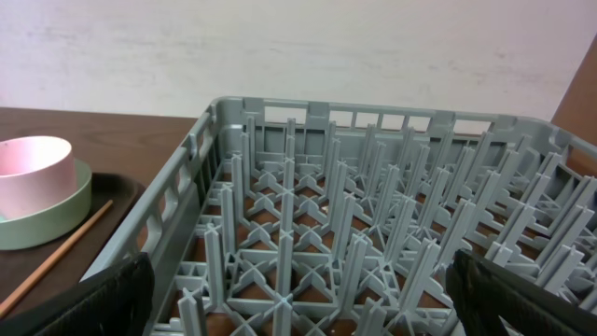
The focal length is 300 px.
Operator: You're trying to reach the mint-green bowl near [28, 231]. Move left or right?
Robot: left
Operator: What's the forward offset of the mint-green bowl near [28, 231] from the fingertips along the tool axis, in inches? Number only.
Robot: 6.1
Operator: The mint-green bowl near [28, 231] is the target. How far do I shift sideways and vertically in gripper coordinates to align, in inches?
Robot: 9.8 to the left and 3.9 down
